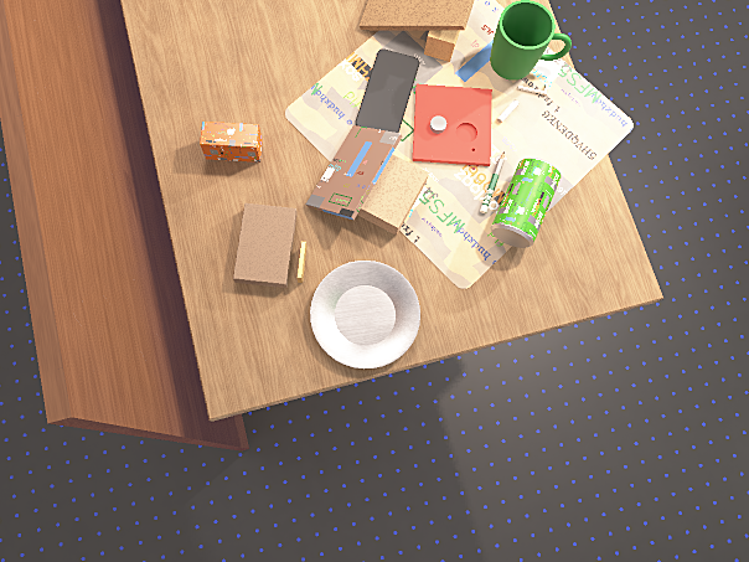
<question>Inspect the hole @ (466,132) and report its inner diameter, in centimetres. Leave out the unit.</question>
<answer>3</answer>
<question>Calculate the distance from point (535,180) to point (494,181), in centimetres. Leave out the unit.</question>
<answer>8</answer>
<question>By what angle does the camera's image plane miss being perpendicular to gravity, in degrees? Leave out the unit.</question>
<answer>14</answer>
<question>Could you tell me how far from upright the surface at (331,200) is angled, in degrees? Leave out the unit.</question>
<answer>57</answer>
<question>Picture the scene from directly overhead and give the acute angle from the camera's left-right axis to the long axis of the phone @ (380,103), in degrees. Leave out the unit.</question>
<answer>74</answer>
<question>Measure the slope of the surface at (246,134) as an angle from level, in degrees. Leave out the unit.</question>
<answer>0</answer>
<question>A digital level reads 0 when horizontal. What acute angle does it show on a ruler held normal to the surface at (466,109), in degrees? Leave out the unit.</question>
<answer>90</answer>
